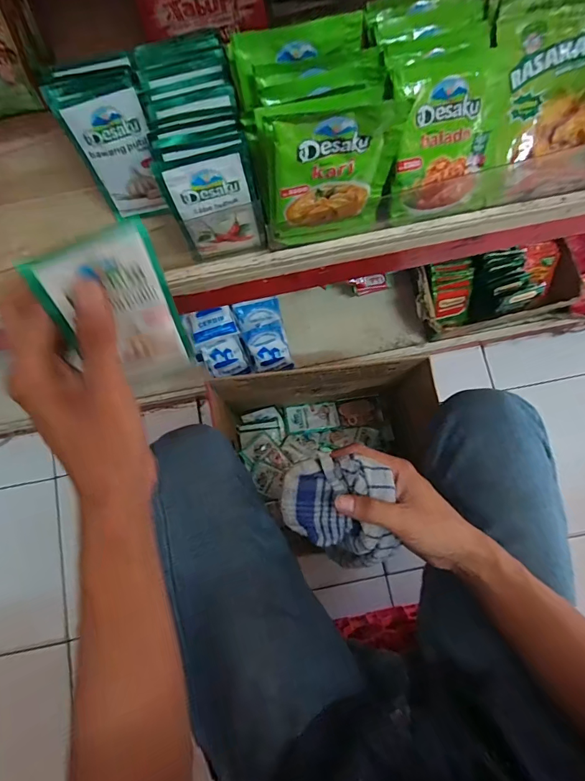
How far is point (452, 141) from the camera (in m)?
0.328
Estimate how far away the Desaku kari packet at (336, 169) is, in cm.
30.3
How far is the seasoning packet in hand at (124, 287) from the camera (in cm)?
24.4
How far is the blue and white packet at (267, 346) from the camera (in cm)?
75.4
